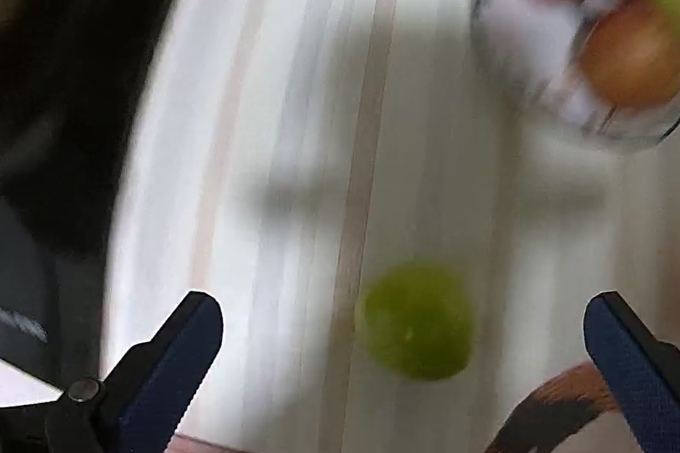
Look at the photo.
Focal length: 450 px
If the camera image is displayed rotated a half-turn, which side, left or right, would the small green fruit located at (416, 319) be on relative to the black stove located at (28, 250)?
Left

If the camera photo were rotated 180 degrees, which side of the small green fruit located at (416, 319) would the black stove located at (28, 250) appear on: left or right?
Right

